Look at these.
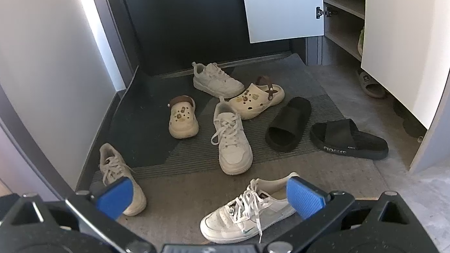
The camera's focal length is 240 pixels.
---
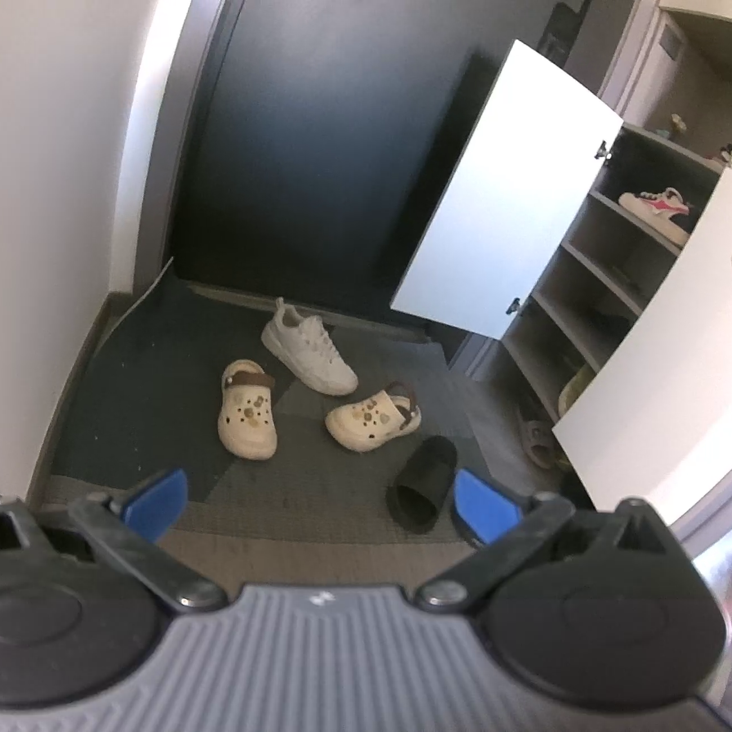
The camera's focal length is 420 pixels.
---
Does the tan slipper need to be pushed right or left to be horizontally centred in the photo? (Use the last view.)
right
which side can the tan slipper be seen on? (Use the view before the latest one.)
right
